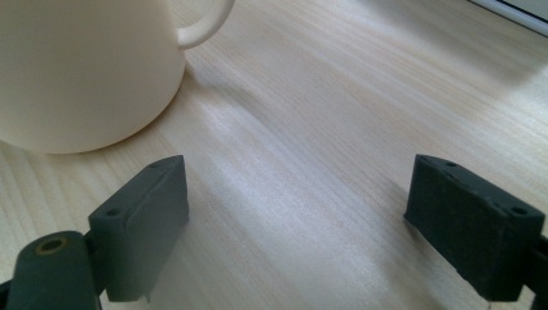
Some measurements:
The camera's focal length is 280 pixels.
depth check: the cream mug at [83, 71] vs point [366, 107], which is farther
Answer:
point [366, 107]
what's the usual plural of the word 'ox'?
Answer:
it's 'oxen'
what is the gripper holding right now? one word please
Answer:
nothing
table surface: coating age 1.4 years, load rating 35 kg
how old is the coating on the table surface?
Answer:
the coating is 1.4 years old.
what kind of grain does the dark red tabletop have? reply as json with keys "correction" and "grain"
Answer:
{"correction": "the tabletop is pale, not dark red", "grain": "light streaky wood grain"}
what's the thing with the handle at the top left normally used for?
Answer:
it's normally used for drinking things like coffee or tea.
